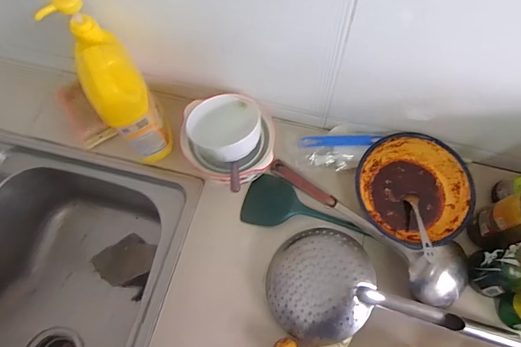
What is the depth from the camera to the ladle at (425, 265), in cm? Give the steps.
Edge pixels: (269, 170), (466, 264)
Physical size across the line of sight ≈ 32.6 cm
Size in the image = √((466 - 269)² + (264 - 170)²) = 218 px
Focal length ≈ 360 px
Depth = focal length × physical size / size in the image = 360 × 32.6 / 218 = 53.8 cm
